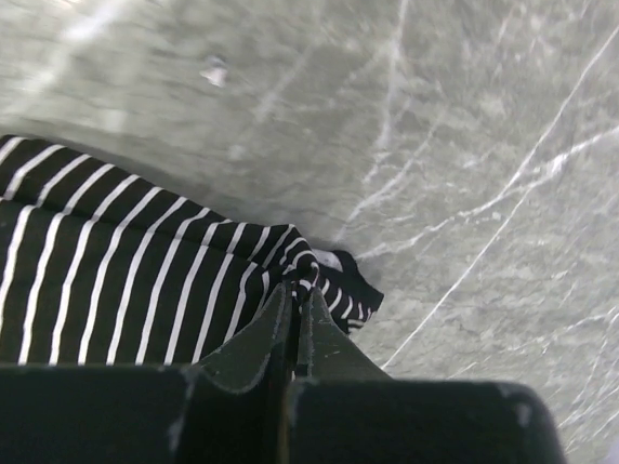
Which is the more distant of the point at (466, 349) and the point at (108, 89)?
The point at (466, 349).
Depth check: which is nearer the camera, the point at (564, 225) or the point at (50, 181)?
The point at (50, 181).
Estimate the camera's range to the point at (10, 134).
Roughly 168 millimeters.
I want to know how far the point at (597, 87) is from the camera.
Roughly 271 millimeters.
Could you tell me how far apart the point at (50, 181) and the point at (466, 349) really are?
Roughly 304 millimeters.
